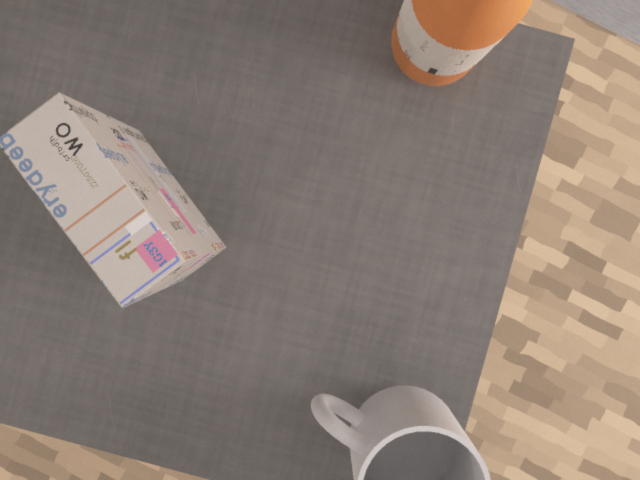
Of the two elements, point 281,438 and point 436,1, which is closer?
point 436,1

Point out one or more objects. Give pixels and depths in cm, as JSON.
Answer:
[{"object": "box", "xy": [111, 197], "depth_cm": 37.1}]

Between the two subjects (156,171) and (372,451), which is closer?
(372,451)

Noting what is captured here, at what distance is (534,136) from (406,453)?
0.763 ft

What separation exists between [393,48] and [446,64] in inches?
2.96

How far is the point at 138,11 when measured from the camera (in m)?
0.53

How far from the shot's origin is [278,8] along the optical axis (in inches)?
21.03

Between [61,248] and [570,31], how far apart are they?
0.38 m

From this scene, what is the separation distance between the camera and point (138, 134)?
1.705ft

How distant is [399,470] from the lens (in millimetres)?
540

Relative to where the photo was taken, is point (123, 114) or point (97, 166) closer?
point (97, 166)

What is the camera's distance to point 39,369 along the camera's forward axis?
541 mm

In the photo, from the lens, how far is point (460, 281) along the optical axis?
21.25 inches

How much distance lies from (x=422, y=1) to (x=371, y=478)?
1.040 ft

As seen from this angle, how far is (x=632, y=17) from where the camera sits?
143.9 centimetres

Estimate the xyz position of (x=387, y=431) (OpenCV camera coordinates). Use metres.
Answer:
(0.038, 0.108, 0.446)

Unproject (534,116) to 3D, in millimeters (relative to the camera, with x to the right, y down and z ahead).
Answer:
(145, -84, 536)

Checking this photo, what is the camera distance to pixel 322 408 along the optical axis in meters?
0.47
